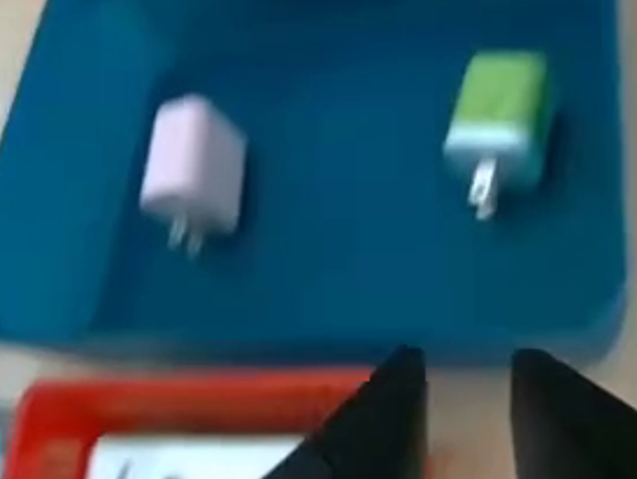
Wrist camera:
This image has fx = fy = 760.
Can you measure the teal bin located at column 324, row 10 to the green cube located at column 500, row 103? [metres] About 0.125 m
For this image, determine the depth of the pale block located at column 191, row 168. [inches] About 12.0 in
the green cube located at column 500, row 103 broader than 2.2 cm Yep
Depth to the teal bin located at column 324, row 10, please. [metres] About 0.355 m
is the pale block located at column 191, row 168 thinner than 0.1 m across Yep
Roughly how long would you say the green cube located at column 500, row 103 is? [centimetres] About 5.9 cm
